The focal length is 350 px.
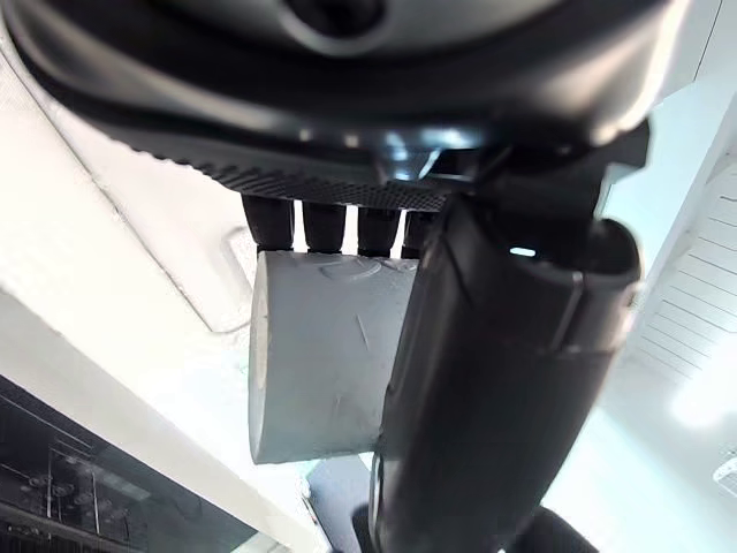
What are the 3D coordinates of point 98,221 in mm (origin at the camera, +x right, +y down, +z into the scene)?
(-474, -113, 576)

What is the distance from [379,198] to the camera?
0.08 m

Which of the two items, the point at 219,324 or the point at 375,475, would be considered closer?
the point at 375,475

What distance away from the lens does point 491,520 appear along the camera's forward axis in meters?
0.07

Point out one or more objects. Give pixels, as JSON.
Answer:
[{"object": "cup", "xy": [318, 357]}]

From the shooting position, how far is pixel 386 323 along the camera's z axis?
0.10 meters

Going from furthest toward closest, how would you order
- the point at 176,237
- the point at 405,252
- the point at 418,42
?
the point at 176,237 → the point at 405,252 → the point at 418,42

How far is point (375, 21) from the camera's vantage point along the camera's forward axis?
0.04m

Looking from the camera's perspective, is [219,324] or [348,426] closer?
[348,426]

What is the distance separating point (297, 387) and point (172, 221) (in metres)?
0.77

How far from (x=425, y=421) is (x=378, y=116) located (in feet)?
0.16

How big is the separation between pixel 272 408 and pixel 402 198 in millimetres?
63

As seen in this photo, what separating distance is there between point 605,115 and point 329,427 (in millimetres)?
89

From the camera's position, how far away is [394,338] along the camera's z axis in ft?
0.33

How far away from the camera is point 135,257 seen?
2.053 feet

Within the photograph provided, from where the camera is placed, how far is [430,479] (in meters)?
0.07

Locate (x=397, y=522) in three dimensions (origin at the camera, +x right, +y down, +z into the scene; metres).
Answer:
(0.003, 0.050, 0.075)

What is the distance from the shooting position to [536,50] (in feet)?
0.13
